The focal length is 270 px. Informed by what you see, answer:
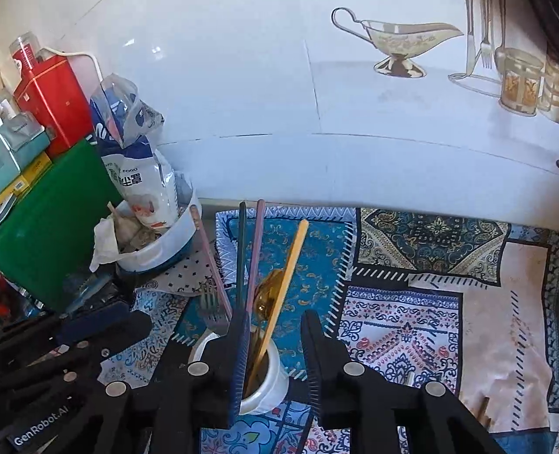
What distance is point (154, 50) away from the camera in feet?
0.96

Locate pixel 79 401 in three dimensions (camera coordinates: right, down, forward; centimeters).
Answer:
(-8.7, 7.3, 7.4)

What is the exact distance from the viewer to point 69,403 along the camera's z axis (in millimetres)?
71

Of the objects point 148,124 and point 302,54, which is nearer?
point 302,54

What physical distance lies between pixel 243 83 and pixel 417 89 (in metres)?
0.21

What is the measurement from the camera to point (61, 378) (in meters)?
0.07

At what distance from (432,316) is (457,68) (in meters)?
0.30

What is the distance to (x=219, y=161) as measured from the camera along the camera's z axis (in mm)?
424

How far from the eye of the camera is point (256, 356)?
239mm

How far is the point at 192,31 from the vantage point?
0.26m

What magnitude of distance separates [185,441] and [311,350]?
54 millimetres

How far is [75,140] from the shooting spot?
0.39 m

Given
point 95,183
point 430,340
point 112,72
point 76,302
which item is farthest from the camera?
point 95,183

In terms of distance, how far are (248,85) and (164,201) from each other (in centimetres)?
19.4

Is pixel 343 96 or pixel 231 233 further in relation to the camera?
pixel 231 233

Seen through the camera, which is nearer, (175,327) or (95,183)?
(175,327)

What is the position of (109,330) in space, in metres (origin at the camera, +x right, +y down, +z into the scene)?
(-0.096, 0.056, 0.122)

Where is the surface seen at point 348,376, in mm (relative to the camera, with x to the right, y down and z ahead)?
(20, 43, 68)

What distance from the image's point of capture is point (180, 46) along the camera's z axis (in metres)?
0.28

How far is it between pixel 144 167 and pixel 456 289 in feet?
1.51

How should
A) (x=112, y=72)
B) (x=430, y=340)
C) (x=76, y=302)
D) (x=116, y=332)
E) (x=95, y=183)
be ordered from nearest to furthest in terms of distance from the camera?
(x=116, y=332) < (x=430, y=340) < (x=112, y=72) < (x=76, y=302) < (x=95, y=183)

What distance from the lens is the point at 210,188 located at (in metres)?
0.48

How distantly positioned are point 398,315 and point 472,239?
0.16 metres
